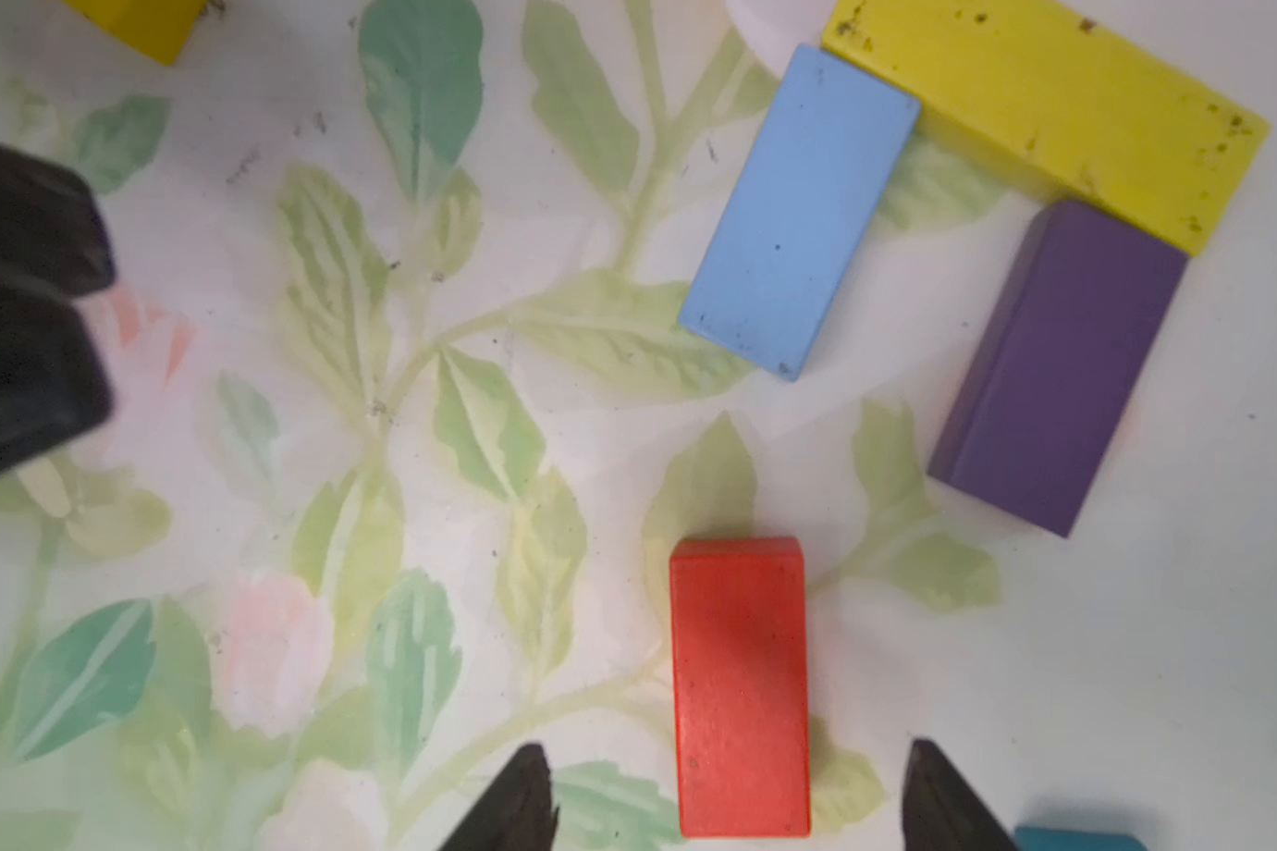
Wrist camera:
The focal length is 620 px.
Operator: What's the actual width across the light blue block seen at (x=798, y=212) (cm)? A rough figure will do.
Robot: 3
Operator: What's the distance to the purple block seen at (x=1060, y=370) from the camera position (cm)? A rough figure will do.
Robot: 13
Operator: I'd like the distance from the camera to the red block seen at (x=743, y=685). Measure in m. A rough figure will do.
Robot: 0.13
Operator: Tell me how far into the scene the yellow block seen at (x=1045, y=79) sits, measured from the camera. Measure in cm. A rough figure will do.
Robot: 13
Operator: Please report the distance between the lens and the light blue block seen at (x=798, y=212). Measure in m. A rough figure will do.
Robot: 0.13
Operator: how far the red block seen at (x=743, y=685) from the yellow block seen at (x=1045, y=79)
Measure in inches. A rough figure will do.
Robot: 5
